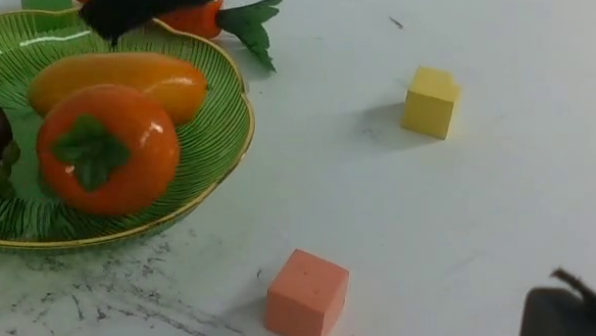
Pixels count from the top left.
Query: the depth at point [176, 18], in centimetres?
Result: 70.1 cm.
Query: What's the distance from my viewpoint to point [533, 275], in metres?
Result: 0.595 m.
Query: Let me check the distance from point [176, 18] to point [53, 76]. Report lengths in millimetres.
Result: 129 mm.
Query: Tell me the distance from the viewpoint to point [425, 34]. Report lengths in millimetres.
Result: 794 mm.
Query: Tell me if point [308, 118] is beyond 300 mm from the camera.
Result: Yes.
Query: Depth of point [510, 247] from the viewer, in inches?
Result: 24.1 in.
